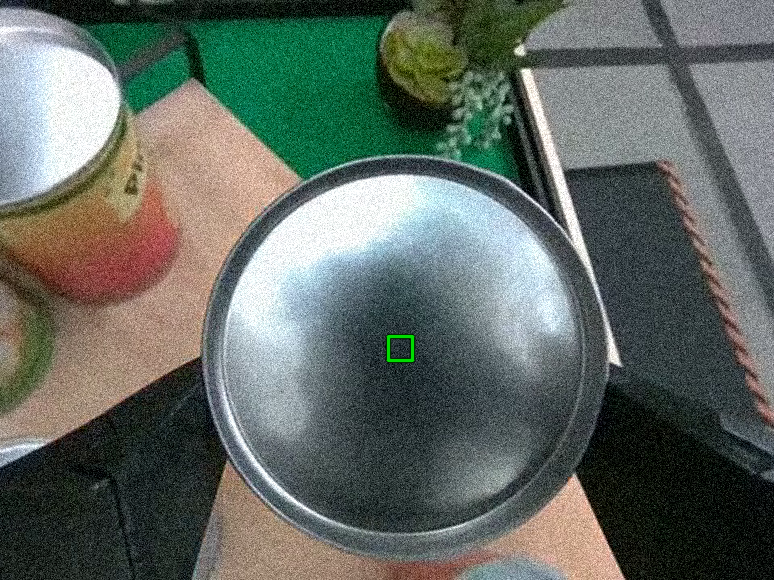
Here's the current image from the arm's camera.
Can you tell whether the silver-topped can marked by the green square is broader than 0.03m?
Yep.
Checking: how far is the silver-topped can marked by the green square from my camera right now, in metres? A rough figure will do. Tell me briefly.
Depth: 0.09m.
